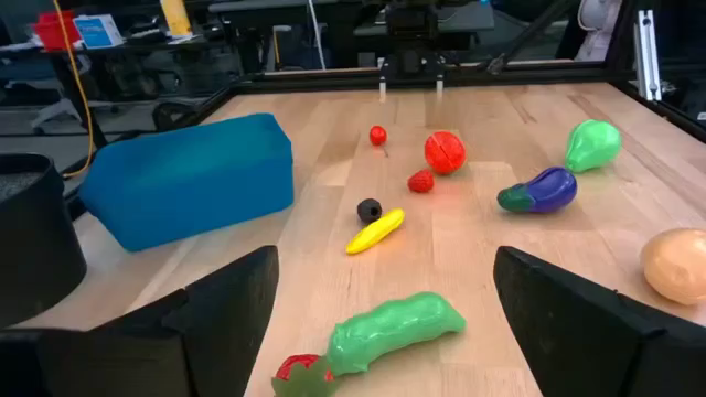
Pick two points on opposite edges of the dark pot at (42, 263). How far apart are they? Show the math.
Actual span ≈ 12.4 cm
Edge pixels: (43, 156), (43, 311)
Apparent span = 311 - 156 = 155 px
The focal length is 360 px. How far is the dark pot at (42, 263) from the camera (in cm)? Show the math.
Distance = focal length × actual span / apparent span = 360 × 12.4 / 155 = 28.8 cm
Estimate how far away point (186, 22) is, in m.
1.896
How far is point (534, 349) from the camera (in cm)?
8.6
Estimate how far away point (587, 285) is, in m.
0.079
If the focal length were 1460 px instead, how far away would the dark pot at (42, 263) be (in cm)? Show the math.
Distance = focal length × actual span / apparent span = 1460 × 12.4 / 155 = 116.8 cm
